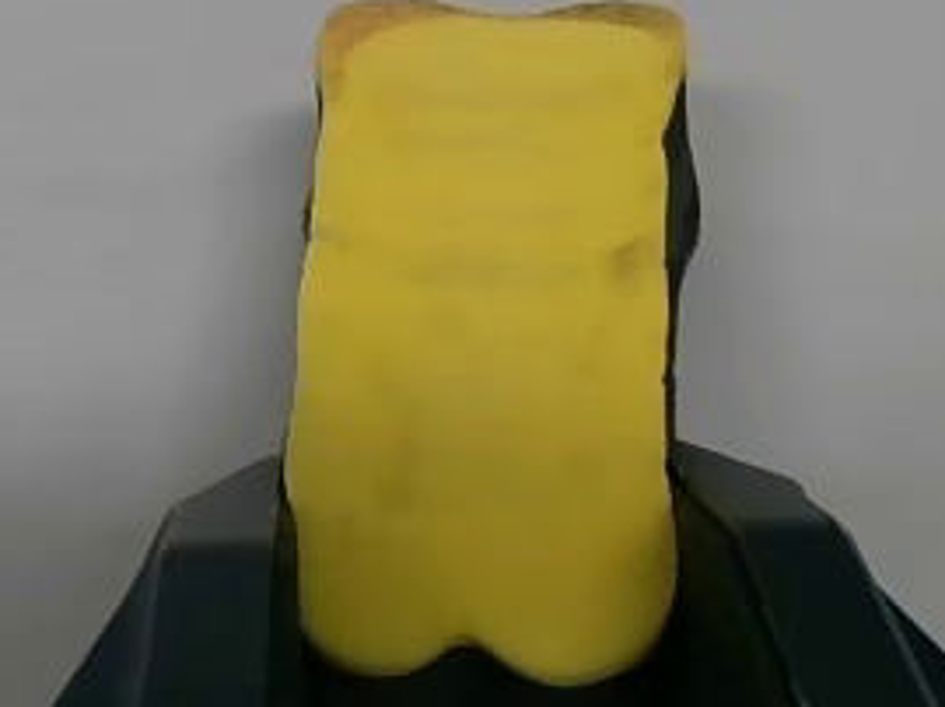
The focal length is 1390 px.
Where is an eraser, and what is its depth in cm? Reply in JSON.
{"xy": [484, 383], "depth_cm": 9.0}
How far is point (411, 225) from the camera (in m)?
0.097
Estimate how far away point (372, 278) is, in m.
0.095
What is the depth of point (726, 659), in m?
0.076
